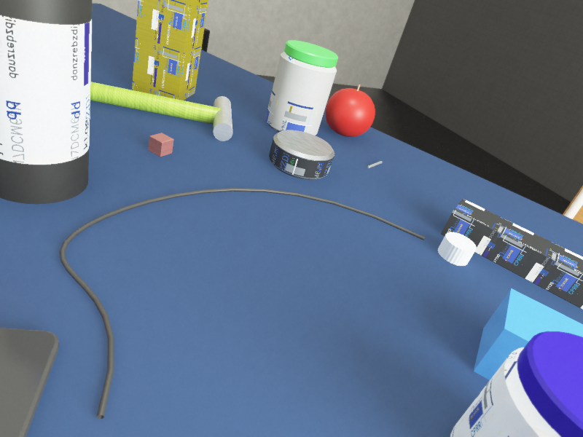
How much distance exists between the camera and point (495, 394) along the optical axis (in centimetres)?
25.0

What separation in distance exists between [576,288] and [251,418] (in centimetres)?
39.6

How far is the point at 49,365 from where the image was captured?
25.9 cm

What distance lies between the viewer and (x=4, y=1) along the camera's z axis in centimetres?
30.1

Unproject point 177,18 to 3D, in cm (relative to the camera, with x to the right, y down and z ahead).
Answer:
(-15.9, -27.9, 61.3)

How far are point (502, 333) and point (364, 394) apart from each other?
0.12 meters

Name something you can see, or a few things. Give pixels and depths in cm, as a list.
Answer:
- can (301, 154): 55.2 cm
- jar (301, 87): 64.0 cm
- cube (160, 144): 51.3 cm
- cap (456, 248): 48.3 cm

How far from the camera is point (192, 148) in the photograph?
0.56 metres

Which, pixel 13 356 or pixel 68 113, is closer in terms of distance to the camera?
pixel 13 356

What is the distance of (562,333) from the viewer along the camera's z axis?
0.862ft

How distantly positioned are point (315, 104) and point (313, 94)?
0.02 metres

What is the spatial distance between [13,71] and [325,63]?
0.41 meters

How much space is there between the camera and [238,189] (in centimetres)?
50.0

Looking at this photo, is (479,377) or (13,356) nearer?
(13,356)

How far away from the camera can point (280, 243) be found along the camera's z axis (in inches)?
17.21

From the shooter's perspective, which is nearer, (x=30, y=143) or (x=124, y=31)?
(x=30, y=143)

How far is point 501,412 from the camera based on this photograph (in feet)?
0.79

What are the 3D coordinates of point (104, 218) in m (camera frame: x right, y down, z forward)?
(-0.168, 0.000, 0.395)
